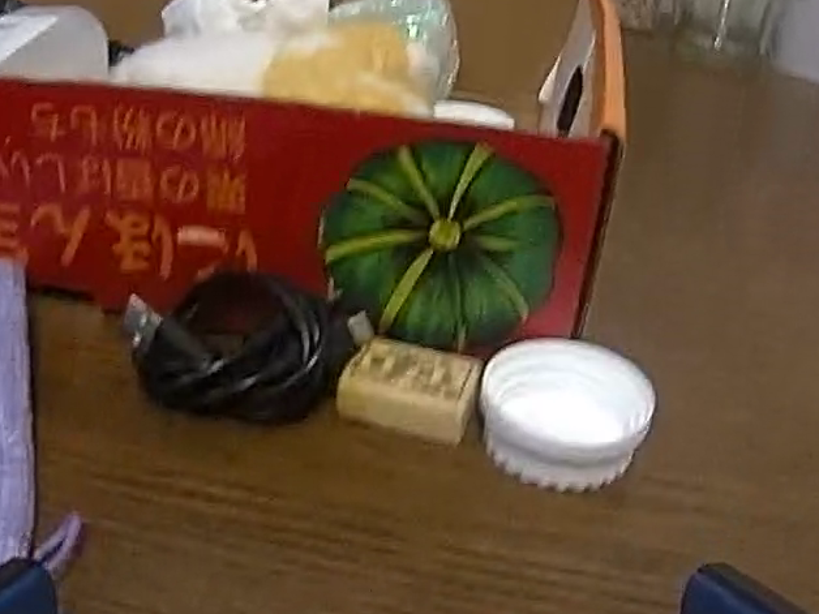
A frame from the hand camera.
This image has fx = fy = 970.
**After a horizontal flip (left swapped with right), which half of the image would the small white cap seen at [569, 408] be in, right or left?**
left

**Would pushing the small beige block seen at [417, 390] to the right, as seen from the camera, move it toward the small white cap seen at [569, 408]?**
yes

